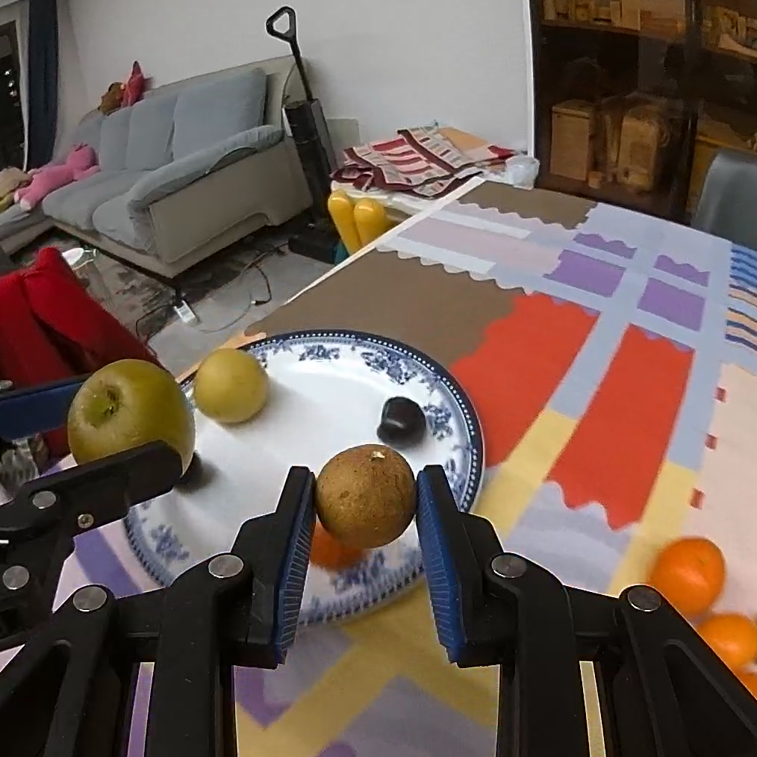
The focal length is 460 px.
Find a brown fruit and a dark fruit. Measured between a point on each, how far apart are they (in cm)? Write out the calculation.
Brown fruit: at (366, 496), depth ≈ 10.8 cm
Dark fruit: at (402, 420), depth ≈ 25.6 cm
Offset across the image ≈ 2.0 cm
Depth offset = 25.6 - 10.8 = 14.8 cm
Total distance = √(offset across the image² + depth offset²) = √(2.0² + 14.8²) = 14.9 cm
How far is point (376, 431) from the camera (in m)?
0.277
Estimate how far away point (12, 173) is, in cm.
286.2
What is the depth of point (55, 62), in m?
2.924
